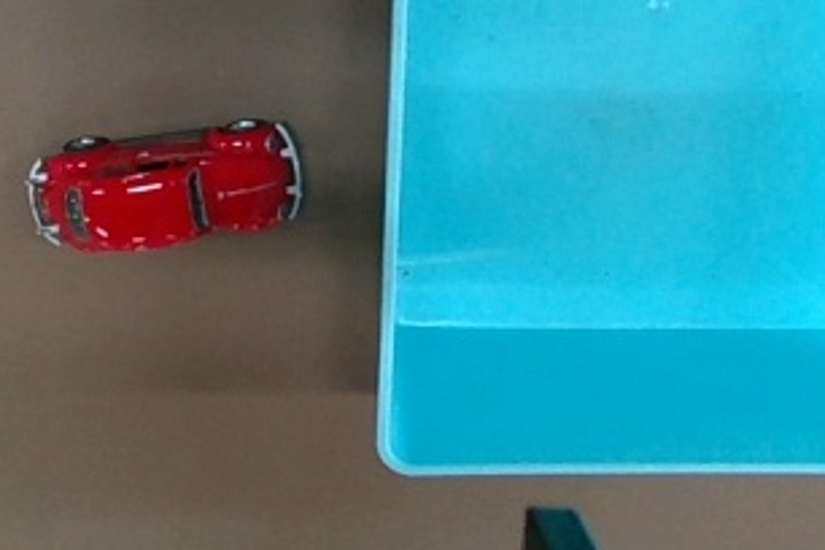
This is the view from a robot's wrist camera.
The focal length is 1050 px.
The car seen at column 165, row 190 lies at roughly 16.8 in from the camera.
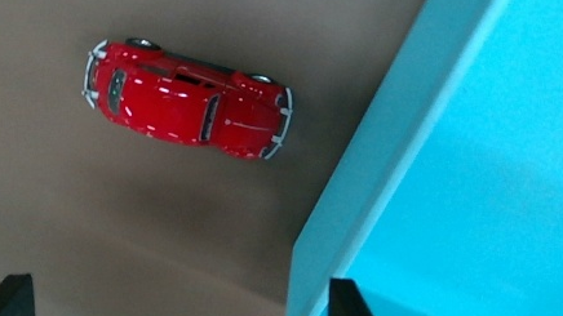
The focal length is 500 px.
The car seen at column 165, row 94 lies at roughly 10.1 in from the camera.
